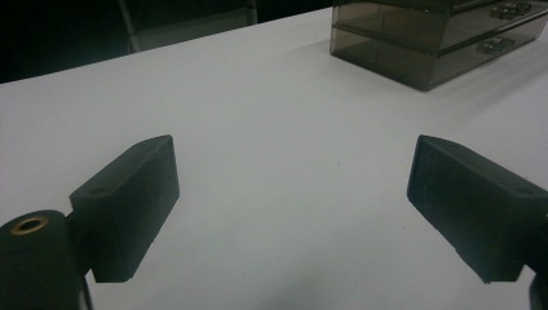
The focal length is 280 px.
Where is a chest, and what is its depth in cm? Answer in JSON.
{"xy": [438, 39], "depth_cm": 23.4}
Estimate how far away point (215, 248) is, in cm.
14.2
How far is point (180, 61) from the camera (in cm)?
35.7
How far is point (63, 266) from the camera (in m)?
0.051
